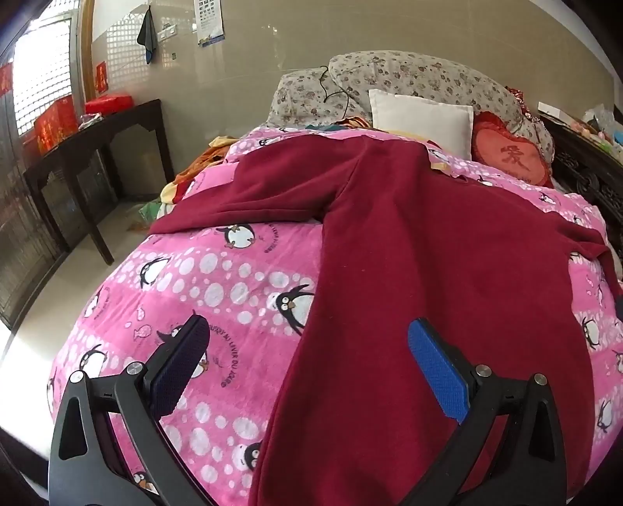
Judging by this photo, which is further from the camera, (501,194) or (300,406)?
(501,194)

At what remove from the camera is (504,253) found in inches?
8.79

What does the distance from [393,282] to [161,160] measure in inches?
72.17

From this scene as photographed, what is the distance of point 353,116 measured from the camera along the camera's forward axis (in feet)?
2.55

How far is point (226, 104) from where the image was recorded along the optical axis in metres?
1.15

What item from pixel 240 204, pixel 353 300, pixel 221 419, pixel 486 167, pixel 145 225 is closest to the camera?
pixel 221 419

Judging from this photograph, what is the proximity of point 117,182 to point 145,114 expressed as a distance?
0.93 m

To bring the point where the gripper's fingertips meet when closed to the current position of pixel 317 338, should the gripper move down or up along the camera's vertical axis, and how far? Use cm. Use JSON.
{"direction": "down", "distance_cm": 3.1}

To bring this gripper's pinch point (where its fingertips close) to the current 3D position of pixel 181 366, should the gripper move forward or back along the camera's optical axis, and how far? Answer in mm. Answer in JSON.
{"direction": "back", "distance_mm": 54}

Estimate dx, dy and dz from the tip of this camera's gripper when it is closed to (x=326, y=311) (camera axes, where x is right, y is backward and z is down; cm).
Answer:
(1.5, -6.8, 1.3)

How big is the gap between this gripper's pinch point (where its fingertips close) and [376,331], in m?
0.08

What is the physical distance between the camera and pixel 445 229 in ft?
0.83

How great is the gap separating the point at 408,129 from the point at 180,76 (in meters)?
1.40

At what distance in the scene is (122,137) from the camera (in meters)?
1.33

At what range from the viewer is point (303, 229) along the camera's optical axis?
274mm

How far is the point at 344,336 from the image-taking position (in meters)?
0.18

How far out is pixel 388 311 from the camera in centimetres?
19.3

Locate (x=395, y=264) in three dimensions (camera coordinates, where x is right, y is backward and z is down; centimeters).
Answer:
(8.5, -22.4, 0.9)

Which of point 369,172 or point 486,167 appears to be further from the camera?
point 486,167

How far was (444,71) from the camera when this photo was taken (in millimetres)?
632

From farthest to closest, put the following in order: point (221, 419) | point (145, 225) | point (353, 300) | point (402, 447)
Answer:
1. point (145, 225)
2. point (353, 300)
3. point (221, 419)
4. point (402, 447)

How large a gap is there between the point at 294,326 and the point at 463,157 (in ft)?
2.72

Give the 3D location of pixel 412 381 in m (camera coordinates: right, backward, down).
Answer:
(0.076, -0.148, 0.093)

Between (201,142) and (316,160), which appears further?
(201,142)

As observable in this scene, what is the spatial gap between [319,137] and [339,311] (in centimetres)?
25.1

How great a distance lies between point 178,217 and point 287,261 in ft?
0.63

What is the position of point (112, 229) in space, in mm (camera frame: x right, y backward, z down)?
(-1500, -1376, -191)
